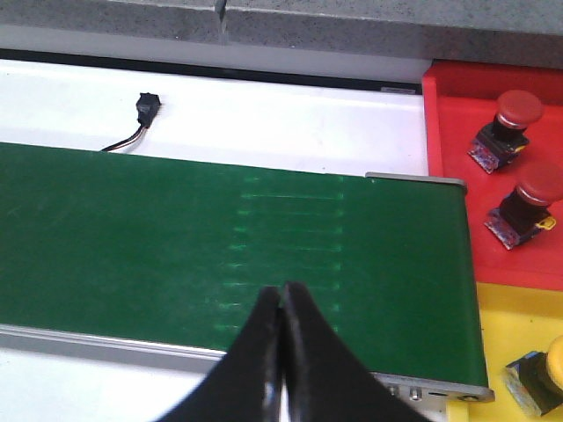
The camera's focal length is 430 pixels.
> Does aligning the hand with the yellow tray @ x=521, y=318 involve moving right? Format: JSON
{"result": true}
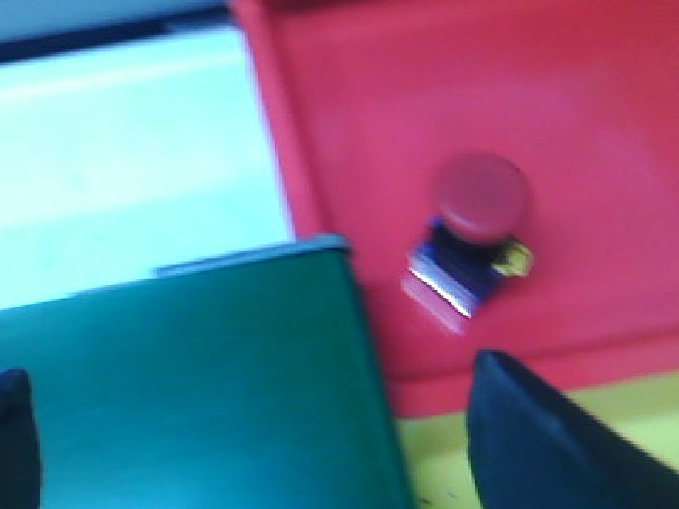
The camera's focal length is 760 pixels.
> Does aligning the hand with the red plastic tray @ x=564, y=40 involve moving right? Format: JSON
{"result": true}
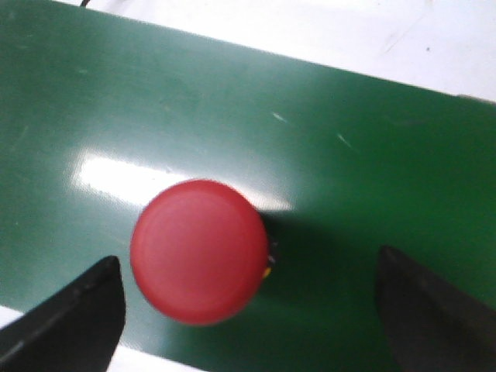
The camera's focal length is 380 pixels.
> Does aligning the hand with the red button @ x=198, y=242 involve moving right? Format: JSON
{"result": false}
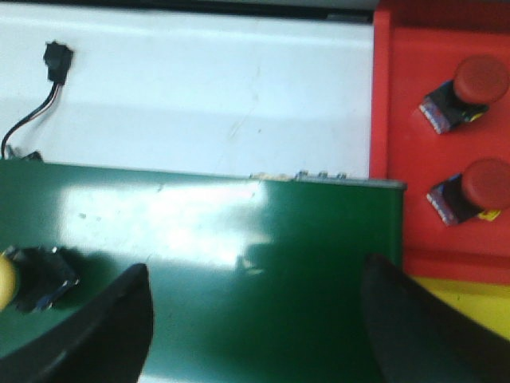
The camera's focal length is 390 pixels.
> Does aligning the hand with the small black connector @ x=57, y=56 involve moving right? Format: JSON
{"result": false}
